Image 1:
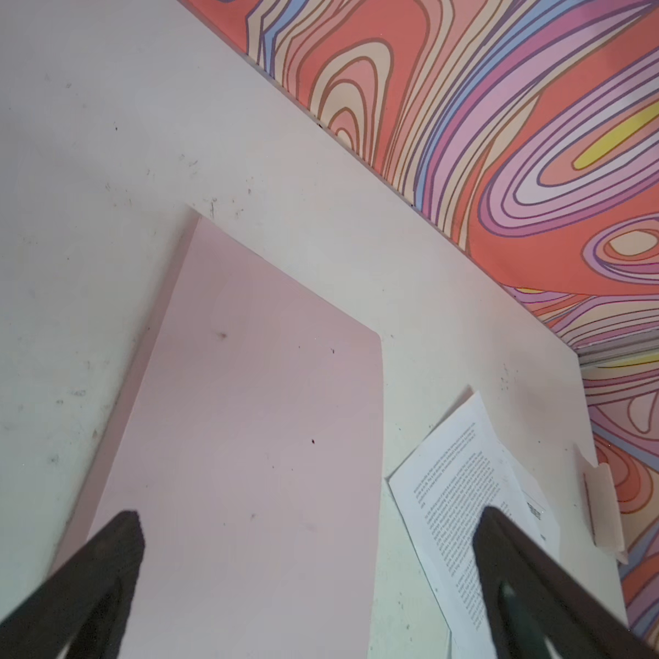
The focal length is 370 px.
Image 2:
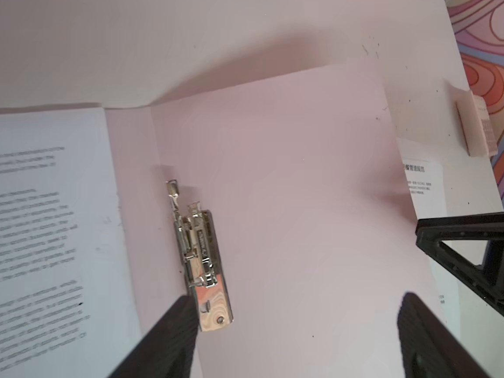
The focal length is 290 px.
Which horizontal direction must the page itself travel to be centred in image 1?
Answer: left
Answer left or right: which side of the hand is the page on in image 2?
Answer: left
